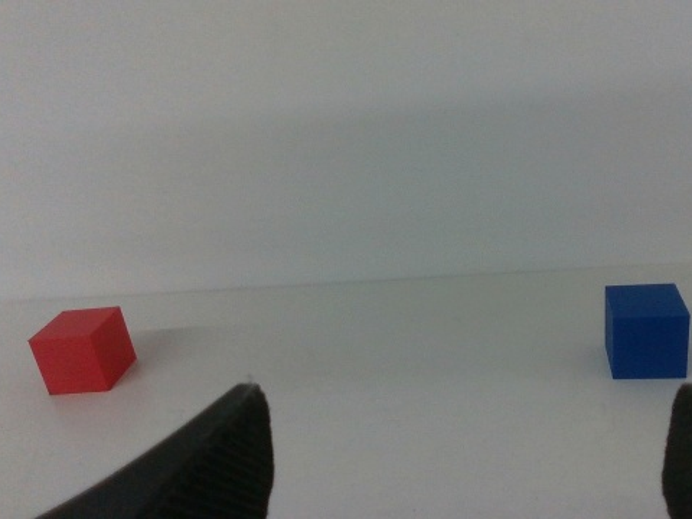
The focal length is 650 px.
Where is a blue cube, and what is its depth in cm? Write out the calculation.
Location: (646, 330)
Edges: (647, 284), (647, 378)
Size in pixels = 378 - 284 = 94 px
Real size ≈ 6.7 cm
Distance = focal length · real size / size in pixels = 650 · 6.7 / 94 = 46.3 cm
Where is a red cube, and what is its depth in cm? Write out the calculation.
Location: (81, 351)
Edges: (70, 311), (97, 393)
Size in pixels = √((97 - 70)² + (393 - 311)²) = 86 px
Real size ≈ 7.3 cm
Distance = focal length · real size / size in pixels = 650 · 7.3 / 86 = 55.2 cm
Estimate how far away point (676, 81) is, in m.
0.574
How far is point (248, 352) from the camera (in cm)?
55.6
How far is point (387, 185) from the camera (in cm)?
63.7
